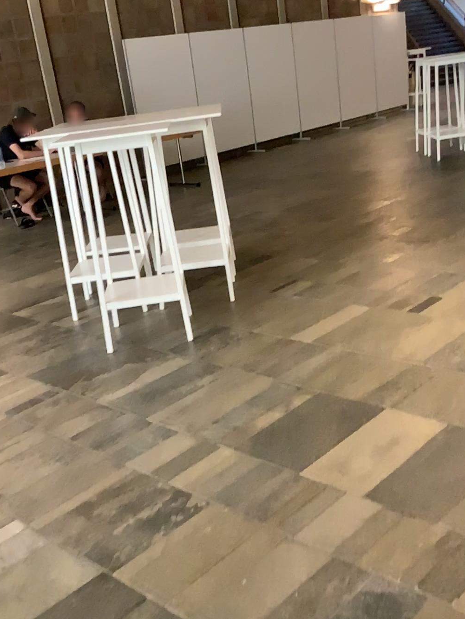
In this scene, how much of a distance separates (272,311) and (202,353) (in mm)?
660

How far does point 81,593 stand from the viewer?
225cm

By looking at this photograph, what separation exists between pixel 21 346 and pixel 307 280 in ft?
6.14

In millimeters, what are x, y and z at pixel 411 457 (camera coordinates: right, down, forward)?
(667, 551, 2738)

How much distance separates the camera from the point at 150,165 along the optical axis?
13.3ft

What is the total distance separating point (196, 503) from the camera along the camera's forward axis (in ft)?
8.70

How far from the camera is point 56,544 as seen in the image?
2.51 m

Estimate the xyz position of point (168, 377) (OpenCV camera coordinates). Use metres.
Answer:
(-0.33, 0.35, 3.77)

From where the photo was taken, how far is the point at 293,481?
8.85 feet

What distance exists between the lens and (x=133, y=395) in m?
3.62

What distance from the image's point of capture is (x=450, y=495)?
2478 millimetres

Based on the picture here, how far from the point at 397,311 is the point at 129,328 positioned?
1.60 metres

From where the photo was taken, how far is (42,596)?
2.26m

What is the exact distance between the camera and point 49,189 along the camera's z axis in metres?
4.62

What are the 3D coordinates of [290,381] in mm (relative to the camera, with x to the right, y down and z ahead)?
(276, 343, 3541)
